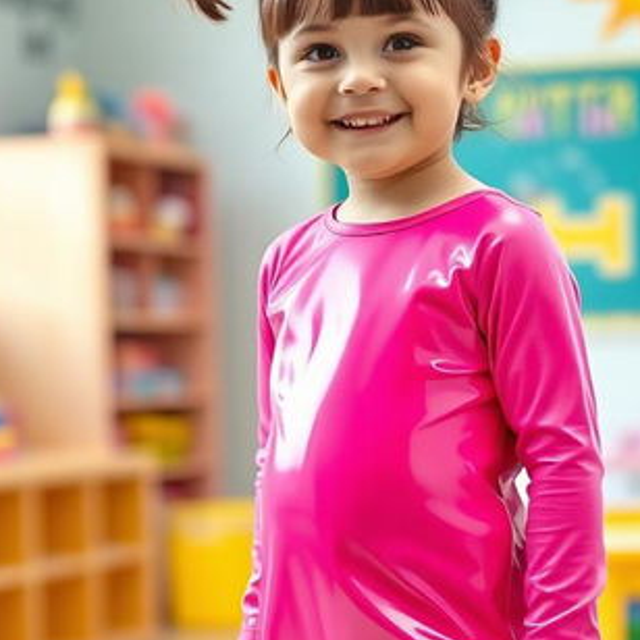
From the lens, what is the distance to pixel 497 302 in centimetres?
170

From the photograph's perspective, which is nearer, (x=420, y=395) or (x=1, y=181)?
(x=420, y=395)

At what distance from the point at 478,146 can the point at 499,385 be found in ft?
19.9

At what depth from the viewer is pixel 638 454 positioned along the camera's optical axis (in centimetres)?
729

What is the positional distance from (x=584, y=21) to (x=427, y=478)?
20.0ft

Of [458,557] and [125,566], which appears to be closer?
[458,557]

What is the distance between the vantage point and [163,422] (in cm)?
766

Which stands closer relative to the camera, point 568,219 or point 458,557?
point 458,557

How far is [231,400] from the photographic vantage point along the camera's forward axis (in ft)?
26.5

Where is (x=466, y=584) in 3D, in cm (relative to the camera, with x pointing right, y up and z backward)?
(12, -21, -168)

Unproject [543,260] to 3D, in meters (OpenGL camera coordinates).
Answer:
(0.18, 0.05, -1.70)

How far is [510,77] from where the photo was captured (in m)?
7.75

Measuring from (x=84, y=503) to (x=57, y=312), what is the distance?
722mm

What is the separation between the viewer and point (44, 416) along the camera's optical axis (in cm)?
725

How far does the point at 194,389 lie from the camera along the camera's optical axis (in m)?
7.88

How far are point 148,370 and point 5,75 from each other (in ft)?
3.78

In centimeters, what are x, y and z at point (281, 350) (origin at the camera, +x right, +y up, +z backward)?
(-3, -3, -183)

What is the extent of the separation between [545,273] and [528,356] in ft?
0.23

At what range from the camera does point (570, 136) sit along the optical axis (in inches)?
299

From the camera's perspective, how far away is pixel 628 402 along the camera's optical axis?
24.7 feet

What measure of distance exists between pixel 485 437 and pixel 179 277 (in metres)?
6.26
